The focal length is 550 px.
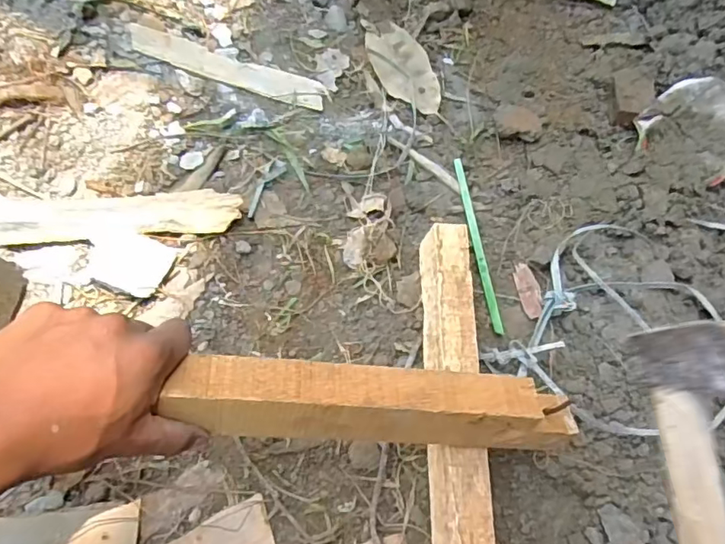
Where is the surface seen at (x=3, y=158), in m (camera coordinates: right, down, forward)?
(-0.342, -0.108, 0.522)

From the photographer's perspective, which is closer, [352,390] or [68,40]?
[352,390]

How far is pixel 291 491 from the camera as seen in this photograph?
1.474 ft

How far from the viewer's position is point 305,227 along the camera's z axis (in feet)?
1.813

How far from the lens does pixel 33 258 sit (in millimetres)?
491

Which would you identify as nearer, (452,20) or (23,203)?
(23,203)

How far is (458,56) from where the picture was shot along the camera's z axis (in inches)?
26.80

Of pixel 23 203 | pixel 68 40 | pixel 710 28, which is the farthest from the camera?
pixel 710 28

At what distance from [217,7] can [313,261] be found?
13.65 inches

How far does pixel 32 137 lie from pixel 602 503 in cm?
61.9

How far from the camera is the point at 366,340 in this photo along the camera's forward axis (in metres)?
0.506

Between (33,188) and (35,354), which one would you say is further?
(33,188)

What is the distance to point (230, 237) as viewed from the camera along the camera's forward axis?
53.2cm

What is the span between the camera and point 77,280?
491 mm

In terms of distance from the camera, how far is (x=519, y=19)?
28.65 inches

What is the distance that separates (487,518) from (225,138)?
17.18 inches

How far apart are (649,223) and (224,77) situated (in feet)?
1.583

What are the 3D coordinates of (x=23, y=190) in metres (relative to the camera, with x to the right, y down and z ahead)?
(-0.317, -0.077, 0.514)

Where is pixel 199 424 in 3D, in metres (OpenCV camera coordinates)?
(-0.107, 0.100, 0.360)

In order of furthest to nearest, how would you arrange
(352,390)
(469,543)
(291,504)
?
1. (291,504)
2. (469,543)
3. (352,390)

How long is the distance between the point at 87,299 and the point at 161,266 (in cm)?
6.9

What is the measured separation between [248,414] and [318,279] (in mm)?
194

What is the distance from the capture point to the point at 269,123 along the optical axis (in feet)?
1.917
